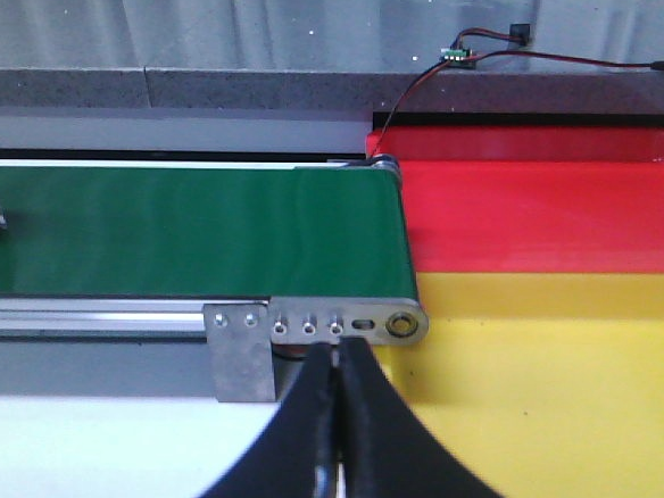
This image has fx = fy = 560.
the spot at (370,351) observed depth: 10.5 centimetres
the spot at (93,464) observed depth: 28.8 centimetres
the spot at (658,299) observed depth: 36.7 centimetres
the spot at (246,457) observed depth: 7.4 centimetres
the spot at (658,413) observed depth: 30.9 centimetres
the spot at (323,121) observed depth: 56.9 centimetres
